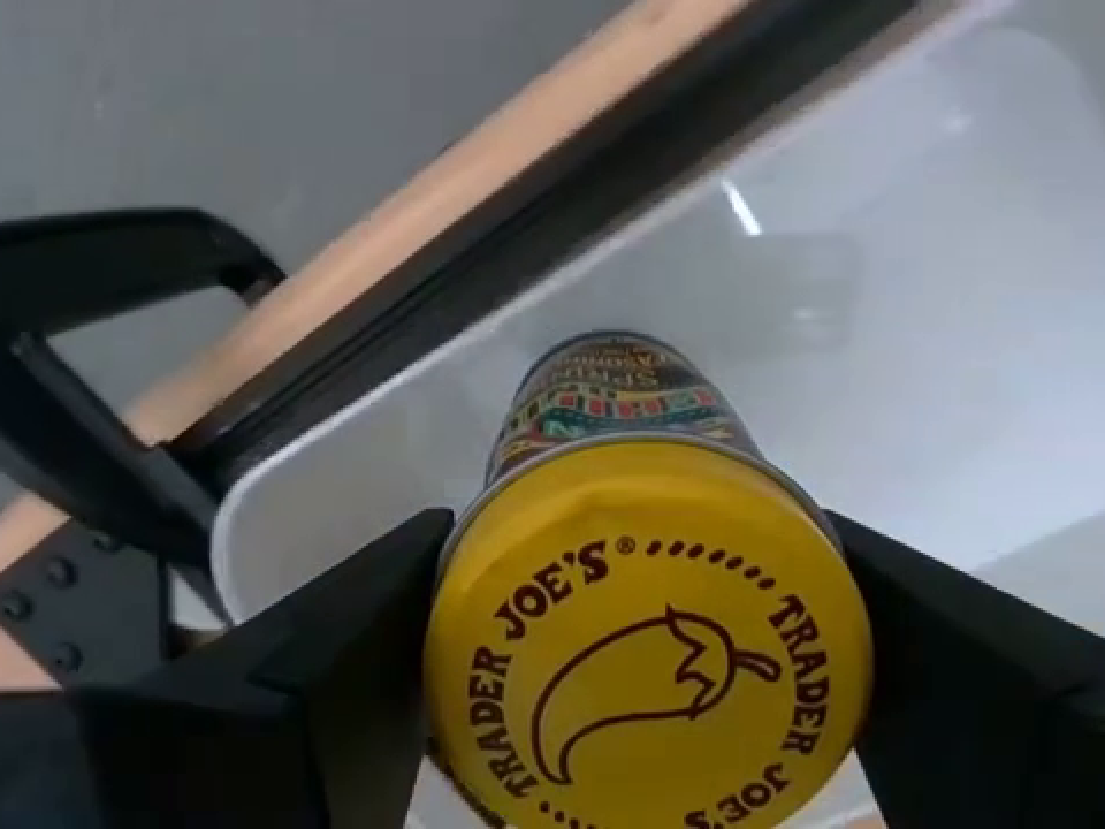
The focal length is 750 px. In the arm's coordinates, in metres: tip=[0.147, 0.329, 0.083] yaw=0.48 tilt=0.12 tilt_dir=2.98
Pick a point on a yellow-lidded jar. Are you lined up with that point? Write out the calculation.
Yellow-lidded jar: pixel (648, 634)
Going straight down, the gripper lands at: (629, 551)
Gap right in the image ≈ 0.002 m
Gap up in the image ≈ 0.007 m (measured in the arm's xy plane; from this camera angle, the point appears below the landing spot)
Image right, in the arm's axes = (cos(yaw), sin(yaw)) = (cos(0.48), sin(0.48)) = (0.887, 0.462)
Image up, in the arm's axes = (-sin(yaw), cos(yaw)) = (-0.462, 0.887)
Move = gap right × image right + gap up × image up = 0.002 × (0.887, 0.462) + 0.007 × (-0.462, 0.887) = (-0.001, 0.007) m
New position = tip + move = (0.147, 0.329) + (-0.001, 0.007) = (0.146, 0.336) m
Length of the move = √((-0.001)² + 0.007²) = 0.007 m
Lined up (within 0.02 m)? 0.007 < 0.02, so yes
